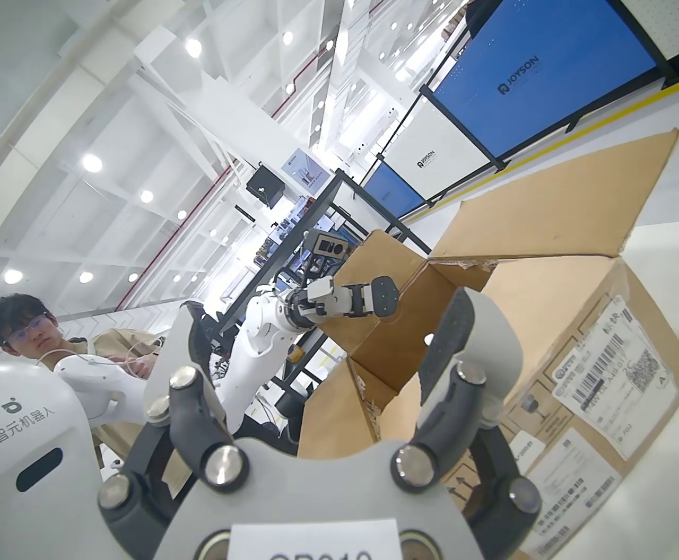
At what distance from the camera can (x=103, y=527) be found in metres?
0.322

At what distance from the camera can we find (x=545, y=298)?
0.195 metres

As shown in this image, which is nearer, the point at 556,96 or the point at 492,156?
the point at 556,96

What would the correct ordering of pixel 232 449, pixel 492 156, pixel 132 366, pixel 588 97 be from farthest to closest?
1. pixel 492 156
2. pixel 588 97
3. pixel 132 366
4. pixel 232 449

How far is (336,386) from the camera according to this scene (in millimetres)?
408

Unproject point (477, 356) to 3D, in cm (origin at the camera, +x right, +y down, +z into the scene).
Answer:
(4.2, 2.2, 7.4)

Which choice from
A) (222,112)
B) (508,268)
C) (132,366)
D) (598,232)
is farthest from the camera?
(222,112)

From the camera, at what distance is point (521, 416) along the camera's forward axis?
0.568 ft

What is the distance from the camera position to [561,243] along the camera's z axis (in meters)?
0.209

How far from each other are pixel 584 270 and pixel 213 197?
6.069 metres

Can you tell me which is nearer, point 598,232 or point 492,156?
point 598,232

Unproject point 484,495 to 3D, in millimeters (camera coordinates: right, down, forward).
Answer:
(42, 59, 68)

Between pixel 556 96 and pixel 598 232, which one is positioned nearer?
pixel 598 232

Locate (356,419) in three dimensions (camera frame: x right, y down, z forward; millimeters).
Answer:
(28, 162, 300)

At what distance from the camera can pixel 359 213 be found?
14.313 ft

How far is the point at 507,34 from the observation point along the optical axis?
5.482ft

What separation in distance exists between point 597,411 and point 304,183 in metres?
4.387

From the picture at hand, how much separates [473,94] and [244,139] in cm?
328.2

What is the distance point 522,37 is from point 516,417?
267.9 cm

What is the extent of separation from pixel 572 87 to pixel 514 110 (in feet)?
1.596

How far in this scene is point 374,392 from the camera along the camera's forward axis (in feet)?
1.296

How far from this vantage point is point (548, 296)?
0.635ft

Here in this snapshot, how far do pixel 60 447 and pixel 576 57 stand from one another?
2978mm
